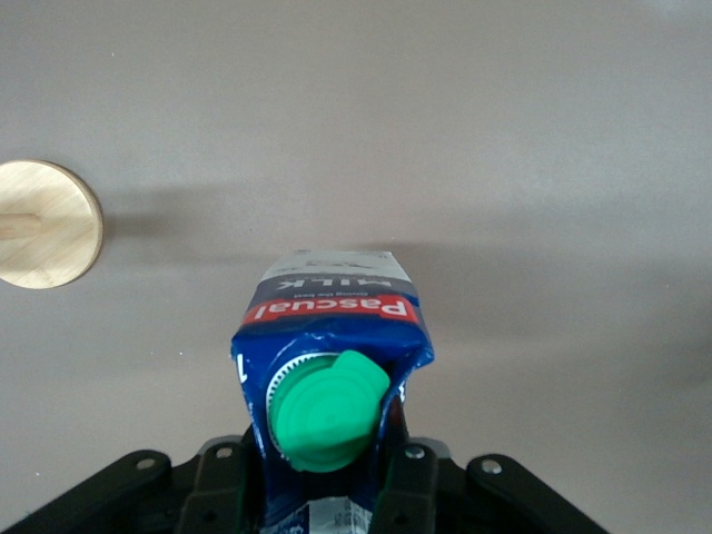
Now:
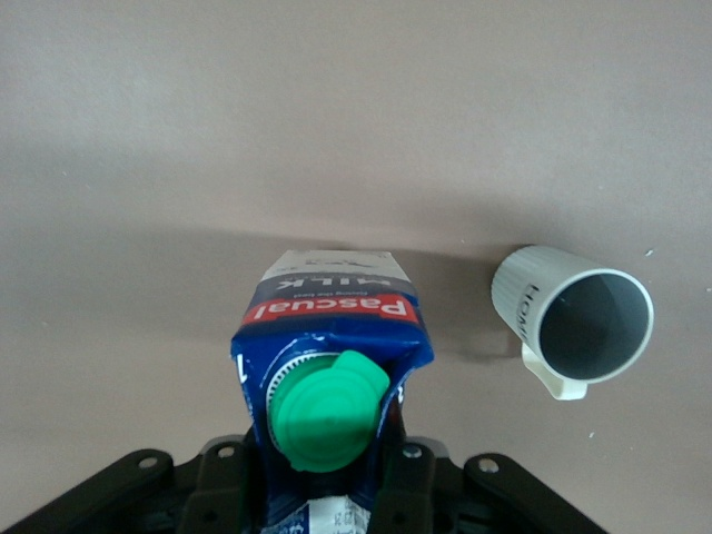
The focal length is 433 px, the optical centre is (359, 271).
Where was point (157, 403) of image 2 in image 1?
hidden
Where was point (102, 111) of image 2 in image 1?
[390, 246]
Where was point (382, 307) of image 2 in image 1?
moved
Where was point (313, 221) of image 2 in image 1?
[552, 295]
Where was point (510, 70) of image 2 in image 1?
[682, 154]
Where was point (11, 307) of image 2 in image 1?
hidden
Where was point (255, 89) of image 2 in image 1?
[499, 207]
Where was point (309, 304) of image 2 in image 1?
moved
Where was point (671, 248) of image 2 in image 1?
out of view
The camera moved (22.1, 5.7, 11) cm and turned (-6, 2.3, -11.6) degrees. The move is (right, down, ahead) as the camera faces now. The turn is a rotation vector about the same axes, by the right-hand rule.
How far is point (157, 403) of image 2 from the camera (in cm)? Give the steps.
Same point in image 1: hidden, so can't triangulate
Depth ~ 39.5 cm
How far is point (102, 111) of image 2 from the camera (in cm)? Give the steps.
Same point in image 1: (390, 246)
Lens distortion: small
With the camera's turn undone = (390, 246) rotated by (6, -2.3, 11.6) degrees = (382, 206)
Disparity in x = 382 - 102 = 280 px
Pixels from centre = 382 - 359 = 23 px
Depth = (focal length * move right - pixels from centre * move ahead) / disparity = (433 * 22.1 - 23 * 11) / 280 = (9569.3 - 253) / 280 = 9316.3 / 280 = 33.3 cm
